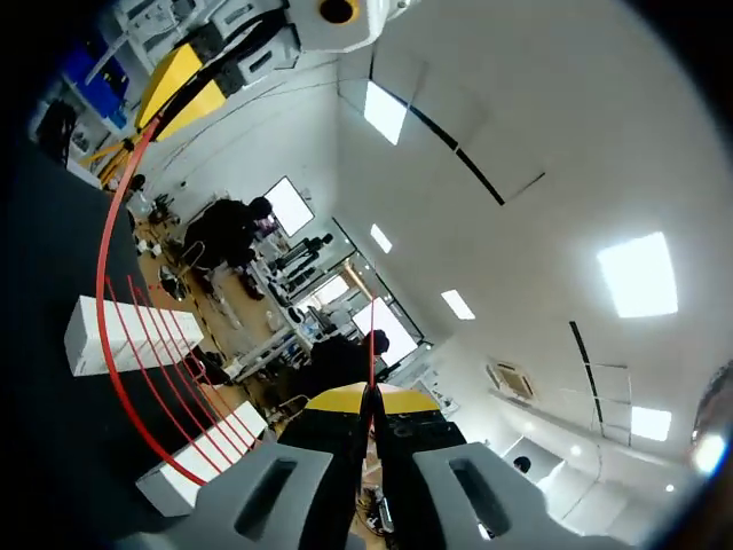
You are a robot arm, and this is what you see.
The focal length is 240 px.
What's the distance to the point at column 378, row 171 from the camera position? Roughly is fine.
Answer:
about 3.2m
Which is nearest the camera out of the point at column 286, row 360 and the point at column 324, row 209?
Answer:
the point at column 286, row 360
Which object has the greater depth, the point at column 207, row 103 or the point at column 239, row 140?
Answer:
the point at column 239, row 140
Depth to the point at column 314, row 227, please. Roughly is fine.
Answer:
about 5.8m
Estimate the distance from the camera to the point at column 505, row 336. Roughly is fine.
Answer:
about 2.9m
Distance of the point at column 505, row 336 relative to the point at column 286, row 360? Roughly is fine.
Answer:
about 3.0m
